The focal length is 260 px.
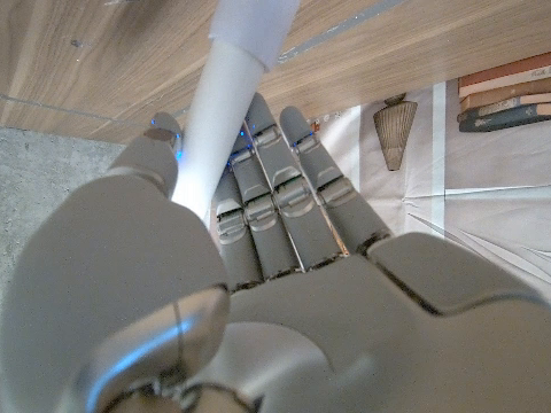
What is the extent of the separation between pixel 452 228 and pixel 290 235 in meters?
0.476

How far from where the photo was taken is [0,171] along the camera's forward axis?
21.66 inches

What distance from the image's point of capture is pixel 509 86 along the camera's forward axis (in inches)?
17.09

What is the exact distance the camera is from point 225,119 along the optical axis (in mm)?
121

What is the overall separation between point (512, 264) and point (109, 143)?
0.976m

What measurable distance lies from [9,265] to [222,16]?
0.794 metres

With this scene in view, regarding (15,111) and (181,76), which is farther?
(15,111)

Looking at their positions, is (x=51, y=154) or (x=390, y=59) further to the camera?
(x=51, y=154)

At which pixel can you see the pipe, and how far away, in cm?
[222,109], 11.9 cm

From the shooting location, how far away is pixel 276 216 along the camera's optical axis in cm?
12.1

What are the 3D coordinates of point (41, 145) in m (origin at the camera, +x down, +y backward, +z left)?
(-0.149, -0.617, 0.618)

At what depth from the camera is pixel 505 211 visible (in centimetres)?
44.1

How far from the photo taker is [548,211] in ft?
1.355

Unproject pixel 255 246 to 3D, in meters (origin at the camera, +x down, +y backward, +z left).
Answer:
(0.017, -0.120, 0.010)

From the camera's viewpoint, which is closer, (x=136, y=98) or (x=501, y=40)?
(x=501, y=40)

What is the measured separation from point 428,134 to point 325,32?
292mm

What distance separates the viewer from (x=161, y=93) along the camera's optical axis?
44.3cm

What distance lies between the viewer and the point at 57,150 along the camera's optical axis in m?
0.644
